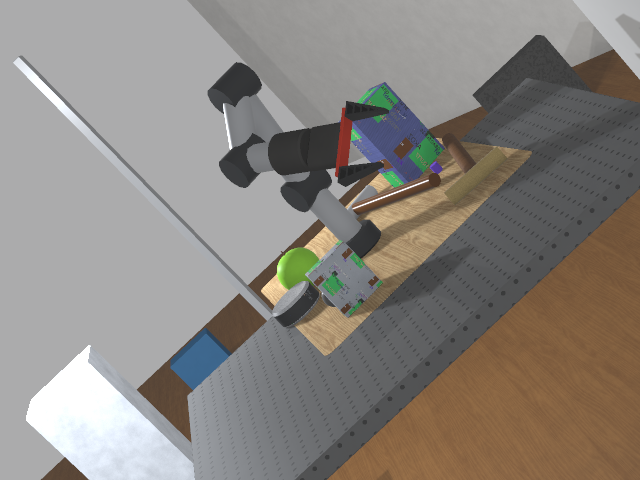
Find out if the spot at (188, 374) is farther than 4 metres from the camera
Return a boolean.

True

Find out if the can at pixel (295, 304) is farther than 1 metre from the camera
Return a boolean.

True

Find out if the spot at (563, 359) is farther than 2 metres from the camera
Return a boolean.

True

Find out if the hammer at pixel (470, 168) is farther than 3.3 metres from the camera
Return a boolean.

False

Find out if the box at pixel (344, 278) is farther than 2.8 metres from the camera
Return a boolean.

False

